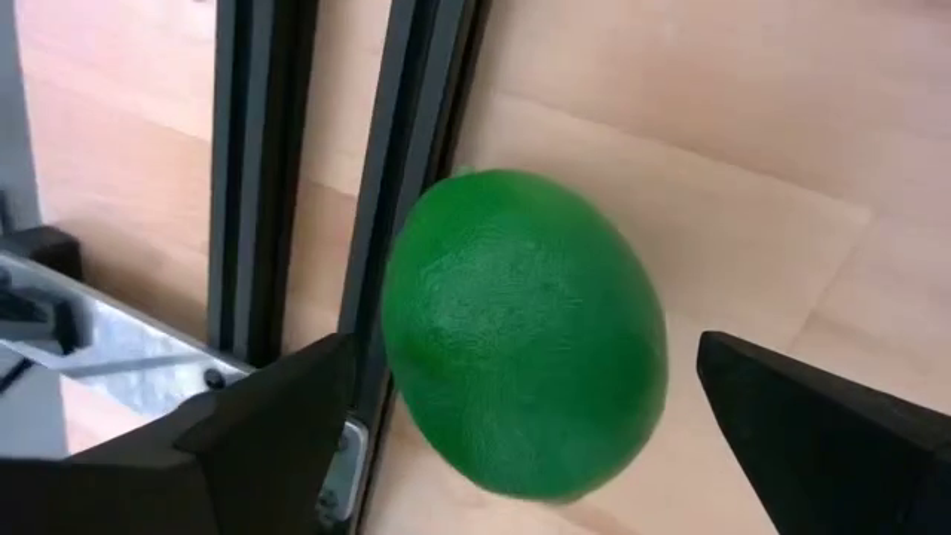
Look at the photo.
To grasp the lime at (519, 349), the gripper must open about 6.2 centimetres.
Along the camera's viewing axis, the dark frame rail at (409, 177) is 13.7 centimetres out.
